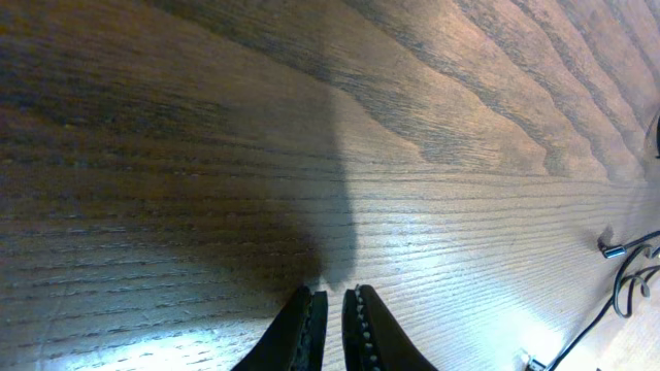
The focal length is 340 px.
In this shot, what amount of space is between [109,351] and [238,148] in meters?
0.051

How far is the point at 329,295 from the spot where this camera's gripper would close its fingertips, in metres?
0.007

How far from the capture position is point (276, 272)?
3.38 inches

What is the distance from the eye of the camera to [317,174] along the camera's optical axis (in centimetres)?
7.9

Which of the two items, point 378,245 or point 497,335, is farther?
point 497,335

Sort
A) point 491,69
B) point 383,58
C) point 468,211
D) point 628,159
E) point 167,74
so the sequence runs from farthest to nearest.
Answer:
point 628,159 > point 468,211 > point 491,69 > point 383,58 > point 167,74

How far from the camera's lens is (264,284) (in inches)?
3.35

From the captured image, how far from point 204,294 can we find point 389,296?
70 mm

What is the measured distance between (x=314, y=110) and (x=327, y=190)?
21 millimetres

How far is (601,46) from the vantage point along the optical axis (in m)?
0.127

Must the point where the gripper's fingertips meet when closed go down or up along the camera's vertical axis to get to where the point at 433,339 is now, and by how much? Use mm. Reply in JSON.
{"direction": "down", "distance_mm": 42}

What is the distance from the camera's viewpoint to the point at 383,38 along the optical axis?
0.072m

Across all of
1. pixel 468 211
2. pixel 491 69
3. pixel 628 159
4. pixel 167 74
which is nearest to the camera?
pixel 167 74

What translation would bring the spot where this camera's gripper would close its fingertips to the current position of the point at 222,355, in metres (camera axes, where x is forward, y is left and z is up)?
(-0.007, 0.028, -0.011)

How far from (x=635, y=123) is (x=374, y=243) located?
0.616 ft

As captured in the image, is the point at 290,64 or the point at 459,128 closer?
the point at 290,64

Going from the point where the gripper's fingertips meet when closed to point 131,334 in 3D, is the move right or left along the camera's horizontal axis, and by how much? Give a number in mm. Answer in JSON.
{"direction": "left", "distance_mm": 42}

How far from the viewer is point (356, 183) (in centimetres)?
8.7

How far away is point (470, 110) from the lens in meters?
0.100

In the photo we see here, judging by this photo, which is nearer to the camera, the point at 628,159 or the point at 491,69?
the point at 491,69

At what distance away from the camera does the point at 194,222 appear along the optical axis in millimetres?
67

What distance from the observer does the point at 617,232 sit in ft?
0.938

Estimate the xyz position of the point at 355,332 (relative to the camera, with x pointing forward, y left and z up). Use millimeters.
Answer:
(85, -6, -37)

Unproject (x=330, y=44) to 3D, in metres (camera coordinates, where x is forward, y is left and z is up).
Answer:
(0.066, 0.000, 0.028)

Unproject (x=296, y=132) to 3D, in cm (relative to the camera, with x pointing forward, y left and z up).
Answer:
(7.1, 0.8, 1.1)

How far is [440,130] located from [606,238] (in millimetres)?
273

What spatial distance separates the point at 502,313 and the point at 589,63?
0.152 m
